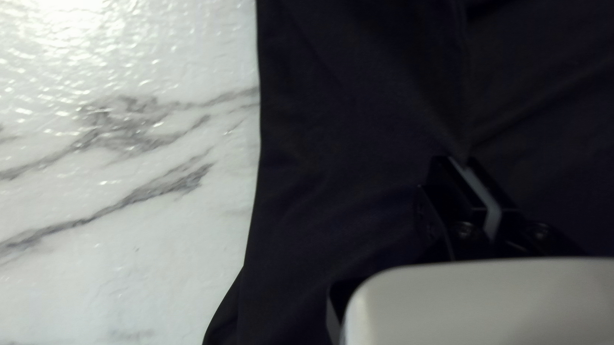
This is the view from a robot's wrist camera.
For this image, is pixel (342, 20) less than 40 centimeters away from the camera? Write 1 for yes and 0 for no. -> 1
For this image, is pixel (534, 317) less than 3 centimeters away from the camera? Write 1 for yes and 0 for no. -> 0
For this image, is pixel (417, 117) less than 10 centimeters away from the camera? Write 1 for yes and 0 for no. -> 0
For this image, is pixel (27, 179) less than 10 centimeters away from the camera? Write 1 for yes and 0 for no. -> 0
